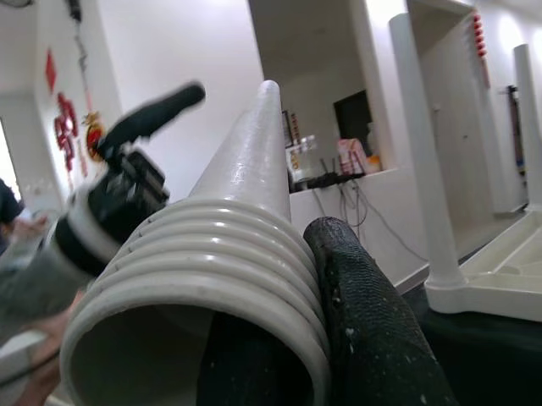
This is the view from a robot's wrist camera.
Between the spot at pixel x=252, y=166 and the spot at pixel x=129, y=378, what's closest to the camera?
The spot at pixel x=129, y=378

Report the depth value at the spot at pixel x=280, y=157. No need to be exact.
13 cm

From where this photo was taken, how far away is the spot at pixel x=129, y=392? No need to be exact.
7 cm

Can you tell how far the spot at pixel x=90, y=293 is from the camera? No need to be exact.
6 cm

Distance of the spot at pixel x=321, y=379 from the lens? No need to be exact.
6 cm

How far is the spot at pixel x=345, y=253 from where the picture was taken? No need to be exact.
7 cm

